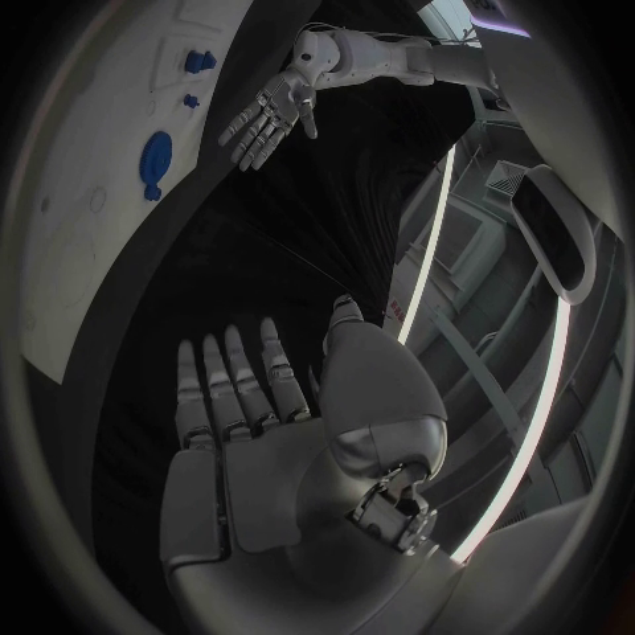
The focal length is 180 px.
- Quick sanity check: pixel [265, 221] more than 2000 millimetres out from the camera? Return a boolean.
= False
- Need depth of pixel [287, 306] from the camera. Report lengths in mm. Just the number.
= 839
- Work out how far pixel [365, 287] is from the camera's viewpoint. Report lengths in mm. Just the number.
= 1111
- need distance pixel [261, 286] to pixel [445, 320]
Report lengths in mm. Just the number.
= 2002
